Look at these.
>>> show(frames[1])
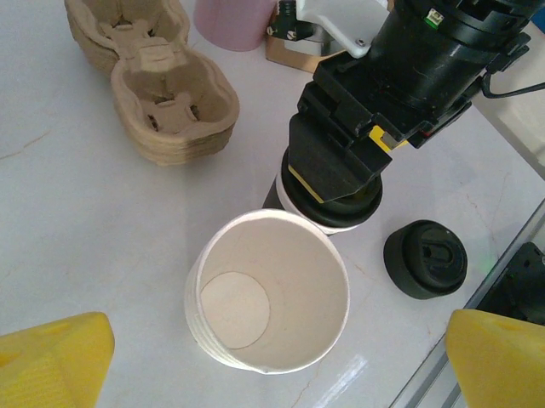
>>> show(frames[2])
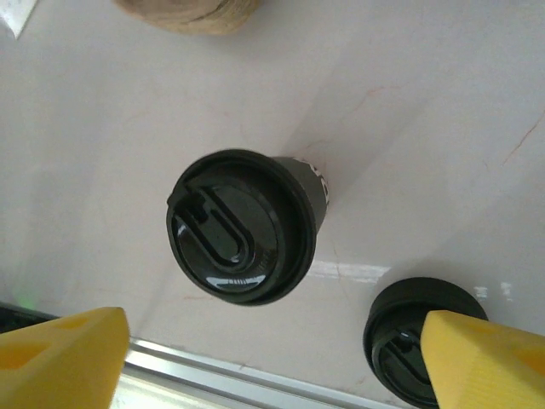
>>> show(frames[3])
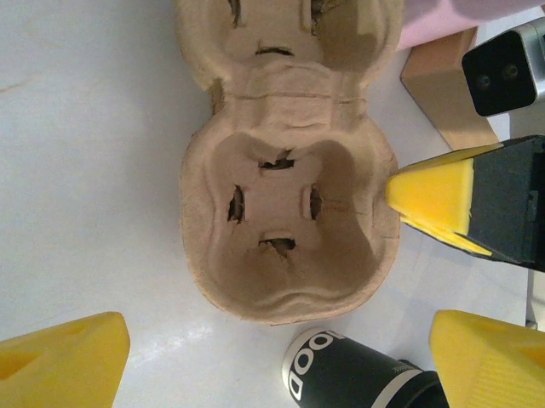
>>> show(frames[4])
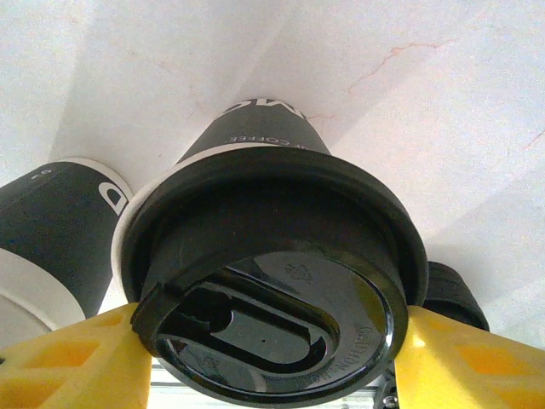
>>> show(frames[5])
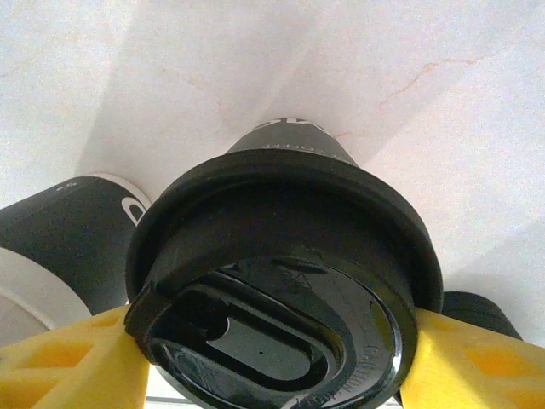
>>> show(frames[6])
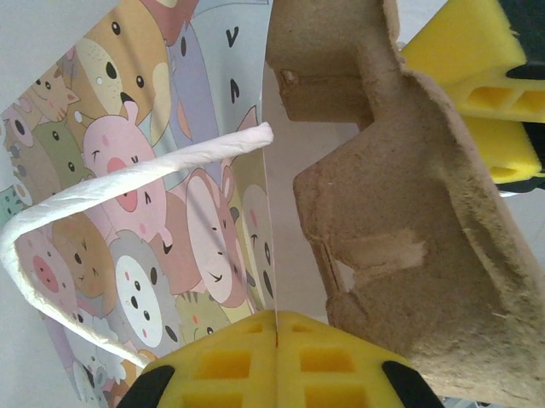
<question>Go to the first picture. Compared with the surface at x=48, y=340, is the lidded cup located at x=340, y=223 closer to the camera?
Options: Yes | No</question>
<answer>No</answer>
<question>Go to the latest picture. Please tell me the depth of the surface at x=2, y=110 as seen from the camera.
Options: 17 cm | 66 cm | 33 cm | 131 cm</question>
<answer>33 cm</answer>
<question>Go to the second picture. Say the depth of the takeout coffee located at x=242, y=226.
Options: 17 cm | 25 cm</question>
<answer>17 cm</answer>
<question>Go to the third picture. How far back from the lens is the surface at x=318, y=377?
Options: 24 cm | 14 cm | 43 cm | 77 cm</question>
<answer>24 cm</answer>
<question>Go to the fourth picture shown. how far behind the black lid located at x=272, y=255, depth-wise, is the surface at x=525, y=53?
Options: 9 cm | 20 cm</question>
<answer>9 cm</answer>
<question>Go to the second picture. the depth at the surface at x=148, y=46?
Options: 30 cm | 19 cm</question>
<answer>30 cm</answer>
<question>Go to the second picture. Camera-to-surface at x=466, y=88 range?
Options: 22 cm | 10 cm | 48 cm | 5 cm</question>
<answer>22 cm</answer>
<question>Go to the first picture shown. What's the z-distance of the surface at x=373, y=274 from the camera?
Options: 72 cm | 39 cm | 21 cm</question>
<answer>39 cm</answer>
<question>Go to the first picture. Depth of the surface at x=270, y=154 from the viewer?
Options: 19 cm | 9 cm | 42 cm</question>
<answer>42 cm</answer>
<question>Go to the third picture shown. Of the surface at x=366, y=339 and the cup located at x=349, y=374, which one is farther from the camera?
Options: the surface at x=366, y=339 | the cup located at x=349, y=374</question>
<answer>the surface at x=366, y=339</answer>
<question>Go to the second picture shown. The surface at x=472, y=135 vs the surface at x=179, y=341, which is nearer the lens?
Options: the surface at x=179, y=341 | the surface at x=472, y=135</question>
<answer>the surface at x=472, y=135</answer>
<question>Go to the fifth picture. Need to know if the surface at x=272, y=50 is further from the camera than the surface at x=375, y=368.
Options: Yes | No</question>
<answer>Yes</answer>
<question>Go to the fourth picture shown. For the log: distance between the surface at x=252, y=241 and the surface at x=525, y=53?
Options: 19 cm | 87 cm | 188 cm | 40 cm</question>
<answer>19 cm</answer>
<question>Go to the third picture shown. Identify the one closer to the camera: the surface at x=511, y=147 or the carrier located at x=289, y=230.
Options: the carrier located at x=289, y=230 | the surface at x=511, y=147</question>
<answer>the surface at x=511, y=147</answer>
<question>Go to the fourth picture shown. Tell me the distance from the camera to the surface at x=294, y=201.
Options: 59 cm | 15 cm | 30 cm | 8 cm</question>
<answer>8 cm</answer>
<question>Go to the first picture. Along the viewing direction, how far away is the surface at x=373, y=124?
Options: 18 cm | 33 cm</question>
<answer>18 cm</answer>
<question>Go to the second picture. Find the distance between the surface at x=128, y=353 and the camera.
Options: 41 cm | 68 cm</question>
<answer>41 cm</answer>
